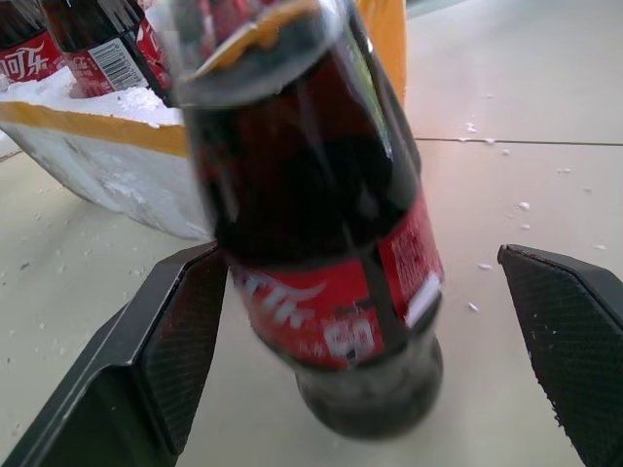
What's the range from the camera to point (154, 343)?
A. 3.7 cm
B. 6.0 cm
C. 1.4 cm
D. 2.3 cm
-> B
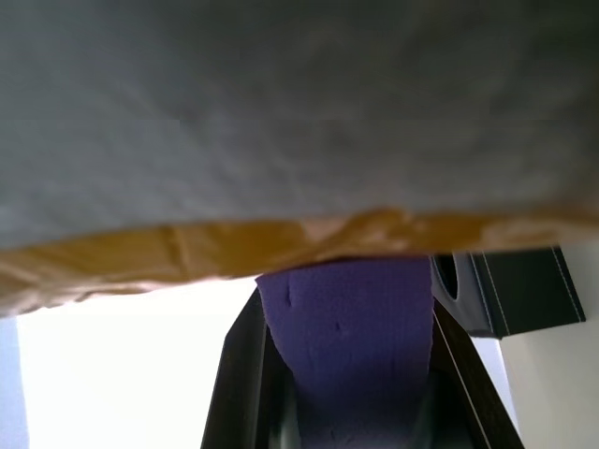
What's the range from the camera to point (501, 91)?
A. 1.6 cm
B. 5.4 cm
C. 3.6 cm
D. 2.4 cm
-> C
